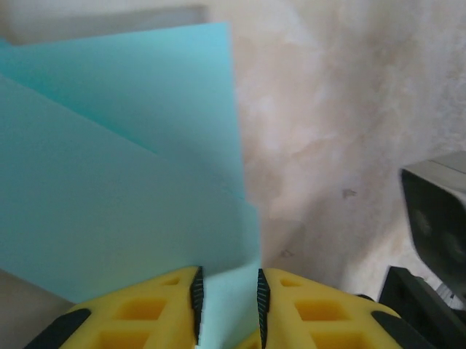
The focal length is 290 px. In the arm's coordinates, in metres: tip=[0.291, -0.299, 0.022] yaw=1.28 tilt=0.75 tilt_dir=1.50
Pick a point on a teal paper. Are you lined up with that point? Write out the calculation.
Teal paper: pixel (156, 86)
Going straight down, the gripper lands at: (218, 272)
Error right in the image ≈ -0.019 m
Error up in the image ≈ 0.061 m
Image right, in the arm's axes = (cos(yaw), sin(yaw)) = (cos(1.28), sin(1.28)) = (0.287, 0.958)
Image up, in the arm's axes = (-sin(yaw), cos(yaw)) = (-0.958, 0.287)
Move = error right * image right + error up * image up = -0.019 * (0.287, 0.958) + 0.061 * (-0.958, 0.287) = (-0.064, -0.001) m
Target = tip + move = (0.291, -0.299) + (-0.064, -0.001) = (0.227, -0.300) m
Length of the move = sqrt((-0.064)^2 + (-0.001)^2) = 0.064 m
Lined up (within 0.02 m)? 0.064 >= 0.02, so no
